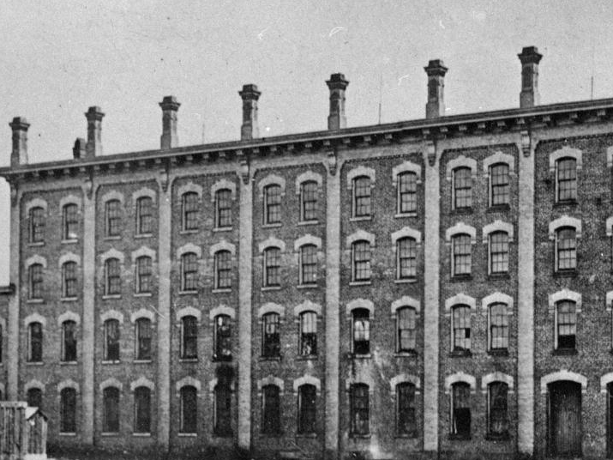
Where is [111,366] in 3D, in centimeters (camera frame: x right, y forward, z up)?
(-663, 4825, -466)

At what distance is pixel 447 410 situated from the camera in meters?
41.1

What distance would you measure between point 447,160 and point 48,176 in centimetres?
1552

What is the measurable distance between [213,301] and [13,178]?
31.4 ft

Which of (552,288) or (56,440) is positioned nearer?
(552,288)

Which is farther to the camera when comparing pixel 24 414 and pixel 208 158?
pixel 208 158

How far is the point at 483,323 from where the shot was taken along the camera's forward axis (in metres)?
40.7

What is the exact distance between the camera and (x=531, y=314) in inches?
1570

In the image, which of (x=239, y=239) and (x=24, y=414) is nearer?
(x=24, y=414)

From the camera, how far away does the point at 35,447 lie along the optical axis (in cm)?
3740

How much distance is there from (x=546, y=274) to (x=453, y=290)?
296cm

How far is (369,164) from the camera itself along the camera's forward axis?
142 ft

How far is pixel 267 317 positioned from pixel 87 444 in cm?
792

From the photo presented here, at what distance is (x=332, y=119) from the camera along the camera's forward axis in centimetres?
4393

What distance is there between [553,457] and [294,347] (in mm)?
9482

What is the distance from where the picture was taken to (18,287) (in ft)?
166

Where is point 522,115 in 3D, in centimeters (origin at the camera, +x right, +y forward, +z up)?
(618, 3981, 328)

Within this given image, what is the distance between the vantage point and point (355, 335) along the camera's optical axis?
4328 cm

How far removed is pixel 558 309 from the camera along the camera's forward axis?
39598 mm

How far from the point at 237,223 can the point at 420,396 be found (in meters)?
8.77

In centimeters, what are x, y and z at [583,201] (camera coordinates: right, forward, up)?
(782, 3915, 82)
